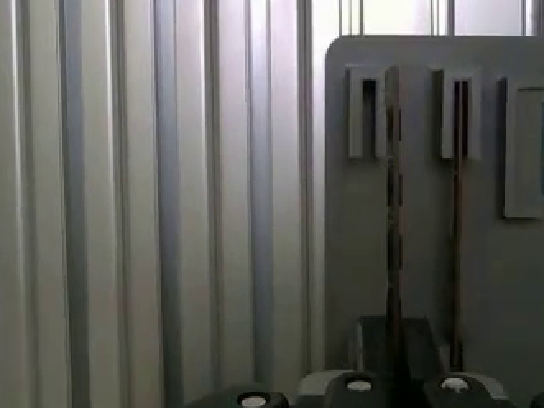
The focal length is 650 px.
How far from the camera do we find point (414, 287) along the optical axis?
0.274m

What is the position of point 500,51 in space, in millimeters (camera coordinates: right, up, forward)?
(94, 62, 255)

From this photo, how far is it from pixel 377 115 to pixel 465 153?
0.038 metres

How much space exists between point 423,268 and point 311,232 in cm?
5.0

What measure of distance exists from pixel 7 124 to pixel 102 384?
119mm

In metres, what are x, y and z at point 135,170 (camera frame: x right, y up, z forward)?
(-0.057, 0.015, 0.284)

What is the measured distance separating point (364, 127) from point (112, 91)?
0.109 metres

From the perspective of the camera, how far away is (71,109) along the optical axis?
0.929 ft

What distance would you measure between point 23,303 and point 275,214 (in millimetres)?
115

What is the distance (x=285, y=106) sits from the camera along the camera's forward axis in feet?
0.901

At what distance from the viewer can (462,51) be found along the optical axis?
25.7 cm

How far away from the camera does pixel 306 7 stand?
26.8 centimetres

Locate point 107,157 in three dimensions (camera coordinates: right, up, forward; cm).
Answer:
(-6.9, 2.0, 28.4)

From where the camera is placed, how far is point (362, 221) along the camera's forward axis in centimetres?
27.2

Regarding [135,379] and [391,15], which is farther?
[135,379]

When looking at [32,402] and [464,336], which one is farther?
[32,402]

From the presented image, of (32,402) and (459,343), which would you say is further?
(32,402)

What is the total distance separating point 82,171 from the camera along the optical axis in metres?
0.287

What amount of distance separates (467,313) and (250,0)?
161mm

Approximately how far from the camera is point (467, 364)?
0.895 feet

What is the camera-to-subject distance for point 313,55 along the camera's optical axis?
271 mm
